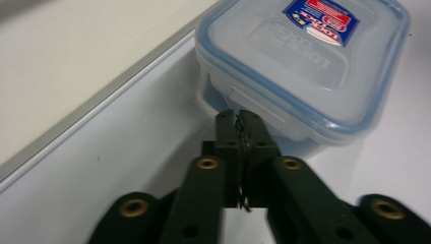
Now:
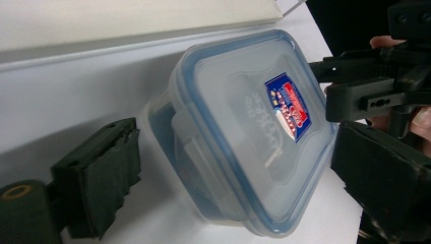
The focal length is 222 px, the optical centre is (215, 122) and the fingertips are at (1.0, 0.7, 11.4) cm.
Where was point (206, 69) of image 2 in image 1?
[220, 29]
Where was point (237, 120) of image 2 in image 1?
[265, 54]
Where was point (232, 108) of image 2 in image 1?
[256, 47]
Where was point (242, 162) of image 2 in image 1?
[284, 85]
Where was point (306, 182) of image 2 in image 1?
[376, 79]
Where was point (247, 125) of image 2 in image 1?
[277, 54]
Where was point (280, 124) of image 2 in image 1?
[315, 38]
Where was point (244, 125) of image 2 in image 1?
[274, 55]
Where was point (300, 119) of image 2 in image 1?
[341, 24]
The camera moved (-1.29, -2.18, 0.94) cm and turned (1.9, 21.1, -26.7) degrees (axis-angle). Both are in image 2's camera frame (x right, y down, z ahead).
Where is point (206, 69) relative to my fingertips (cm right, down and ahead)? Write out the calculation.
Match in image 1: (220, 29)
Lens distortion: small
With the camera's turn undone = (220, 29) rotated by (-1.9, -21.1, 26.7) degrees = (180, 29)
Disparity in y = 29 - 69 = -40 px
Pixels from centre = 29 - 122 = -93 px
Depth = (focal length * move down - pixels from centre * move ahead) / disparity = (222 * (-2.18) - (-93) * 0.94) / (-40) = (-483.96 - (-87.42)) / (-40) = -396.54 / (-40) = 9.9 cm
Right of the camera = (x - centre x) * depth / focal length = (206 - 215) * 9.9 / 222 = -0.4 cm
Down from the camera = (y - centre y) * depth / focal length = (69 - 122) * 9.9 / 222 = -2.4 cm
From the fingertips = (right, down, depth) - fingertips = (-0.4, -2.4, 9.9) - (1.0, 0.7, 11.4) = (-1.4, -3.1, -1.5) cm
Would closing now pinch that exact spot? no
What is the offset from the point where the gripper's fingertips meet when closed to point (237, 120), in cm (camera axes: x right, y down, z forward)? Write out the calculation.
Match in image 1: (265, 54)
Lens distortion: small
With the camera's turn undone = (265, 54) rotated by (-1.9, -21.1, 26.7) degrees = (208, 74)
Disparity in y = 74 - 120 = -46 px
Pixels from centre = 74 - 122 = -48 px
Depth = (focal length * move down - pixels from centre * move ahead) / disparity = (222 * (-2.18) - (-48) * 0.94) / (-46) = (-483.96 - (-45.12)) / (-46) = -438.84 / (-46) = 9.5 cm
Right of the camera = (x - centre x) * depth / focal length = (237 - 215) * 9.5 / 222 = 0.9 cm
Down from the camera = (y - centre y) * depth / focal length = (120 - 122) * 9.5 / 222 = -0.1 cm
From the fingertips = (right, down, depth) - fingertips = (0.9, -0.1, 9.5) - (1.0, 0.7, 11.4) = (-0.1, -0.8, -1.9) cm
Would closing now pinch that exact spot? maybe
